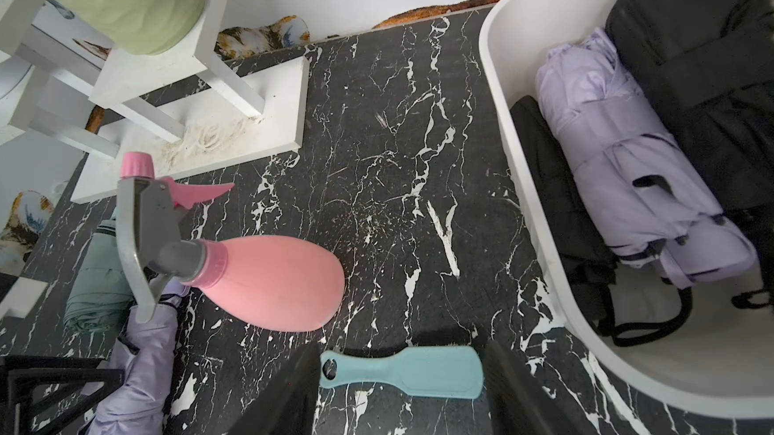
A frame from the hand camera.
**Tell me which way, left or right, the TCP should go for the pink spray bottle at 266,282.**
left

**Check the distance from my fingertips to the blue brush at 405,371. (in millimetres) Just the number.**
190

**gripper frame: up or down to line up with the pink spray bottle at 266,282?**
down

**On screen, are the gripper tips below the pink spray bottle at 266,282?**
yes

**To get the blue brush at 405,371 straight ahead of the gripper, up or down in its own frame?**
down

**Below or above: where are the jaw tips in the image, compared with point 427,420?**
above

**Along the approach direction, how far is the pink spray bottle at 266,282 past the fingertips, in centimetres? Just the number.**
11.6

